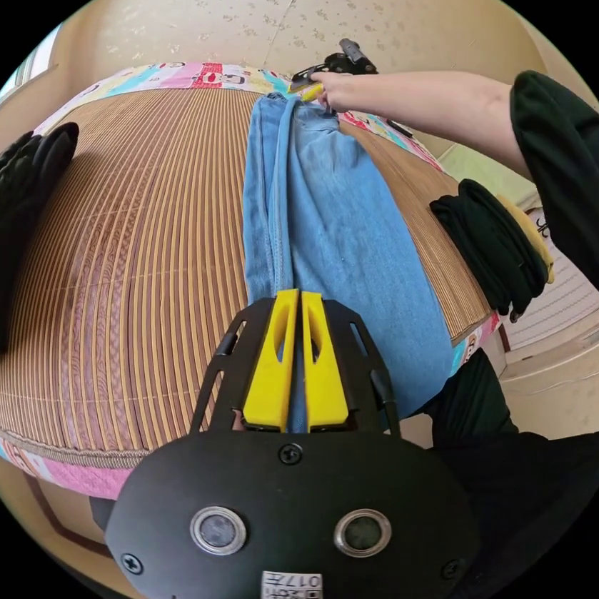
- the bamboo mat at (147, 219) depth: 16 centimetres.
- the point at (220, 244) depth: 18 centimetres.
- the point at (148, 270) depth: 14 centimetres.
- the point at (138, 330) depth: 12 centimetres.
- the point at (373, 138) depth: 59 centimetres.
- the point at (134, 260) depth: 14 centimetres.
